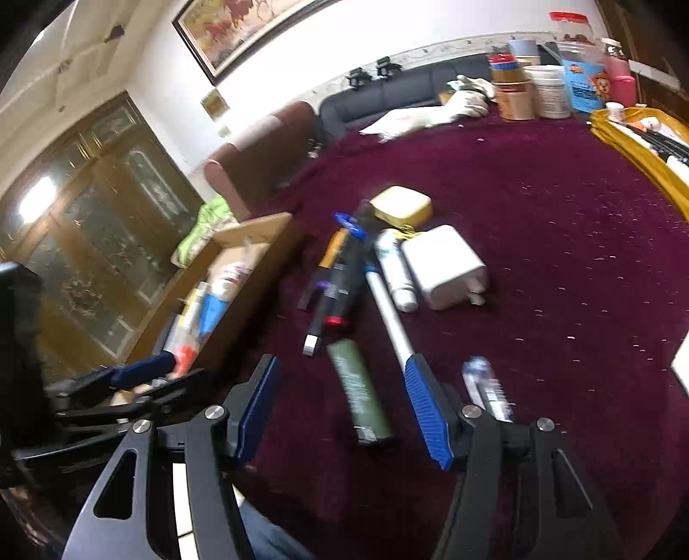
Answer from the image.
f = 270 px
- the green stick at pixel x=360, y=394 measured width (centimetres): 1.8
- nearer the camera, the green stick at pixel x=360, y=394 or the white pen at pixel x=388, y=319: green stick
